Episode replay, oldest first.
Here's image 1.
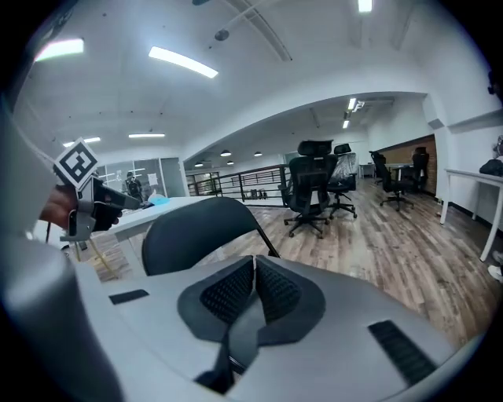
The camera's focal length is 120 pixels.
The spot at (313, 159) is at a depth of 103.0 cm.
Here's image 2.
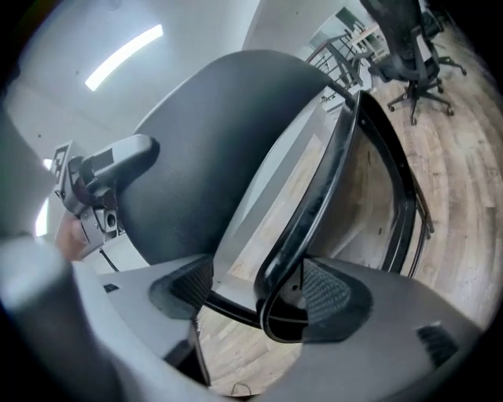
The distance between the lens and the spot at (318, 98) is 19.9 cm.
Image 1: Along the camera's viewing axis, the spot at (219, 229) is 42.1 cm out.
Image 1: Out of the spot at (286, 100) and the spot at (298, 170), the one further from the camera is the spot at (286, 100).
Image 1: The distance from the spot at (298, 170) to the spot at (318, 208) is 53.6 cm.
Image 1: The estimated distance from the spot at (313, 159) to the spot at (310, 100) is 201.5 cm.
